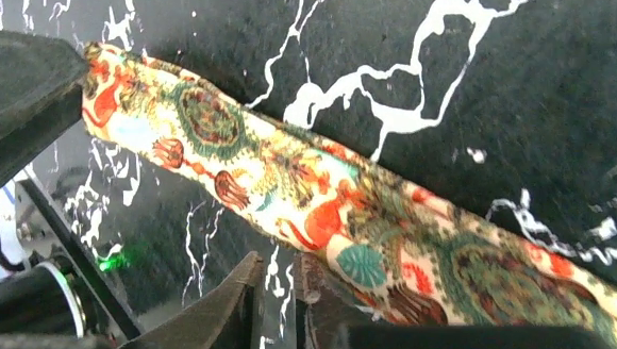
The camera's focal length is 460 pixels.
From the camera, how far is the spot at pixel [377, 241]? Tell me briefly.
The camera is separated from the spot at pixel [377, 241] by 5.1 inches.
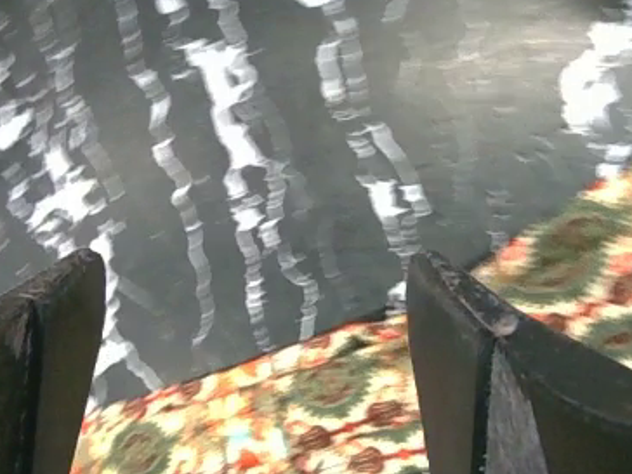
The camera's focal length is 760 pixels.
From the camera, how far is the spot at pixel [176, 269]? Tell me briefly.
The camera is separated from the spot at pixel [176, 269] by 14.3 inches.
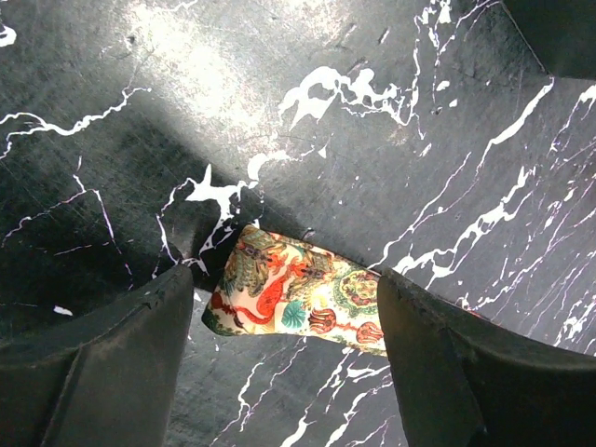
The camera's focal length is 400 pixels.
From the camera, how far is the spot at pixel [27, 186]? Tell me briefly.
The camera is separated from the spot at pixel [27, 186] by 4.5 inches.
